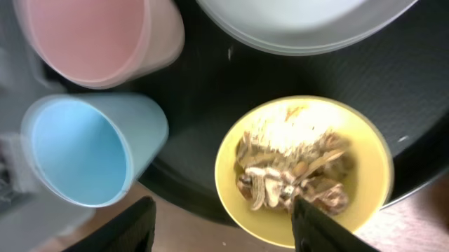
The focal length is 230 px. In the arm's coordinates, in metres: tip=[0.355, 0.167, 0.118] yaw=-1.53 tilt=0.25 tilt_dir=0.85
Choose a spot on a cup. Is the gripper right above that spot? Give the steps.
Cup: pixel (95, 135)
Spot straight below the gripper: (244, 137)
Offset right in the image ≈ -0.121 m
Offset up in the image ≈ 0.002 m
Image right, in the arm's axes = (cos(yaw), sin(yaw)) = (cos(-1.53), sin(-1.53)) = (0.041, -0.999)
Image up, in the arm's axes = (-sin(yaw), cos(yaw)) = (0.999, 0.041)
Move = offset right × image right + offset up × image up = -0.121 × (0.041, -0.999) + 0.002 × (0.999, 0.041) = (-0.003, 0.121) m
Goal = tip + move = (0.355, 0.167) + (-0.003, 0.121) = (0.352, 0.288) m
Distance to move = √((-0.003)² + 0.121²) = 0.121 m
Lined up (within 0.02 m)? 0.121 ≥ 0.02, so no
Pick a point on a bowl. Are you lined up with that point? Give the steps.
Bowl: pixel (368, 181)
Spot straight below the gripper: (244, 137)
Offset right in the image ≈ 0.093 m
Offset up in the image ≈ -0.024 m
Image right, in the arm's axes = (cos(yaw), sin(yaw)) = (cos(-1.53), sin(-1.53)) = (0.041, -0.999)
Image up, in the arm's axes = (-sin(yaw), cos(yaw)) = (0.999, 0.041)
Move = offset right × image right + offset up × image up = 0.093 × (0.041, -0.999) + (-0.024) × (0.999, 0.041) = (-0.020, -0.094) m
Goal = tip + move = (0.355, 0.167) + (-0.020, -0.094) = (0.335, 0.073) m
Distance to move = √((-0.020)² + (-0.094)²) = 0.096 m
Lined up (within 0.02 m)? 0.096 ≥ 0.02, so no
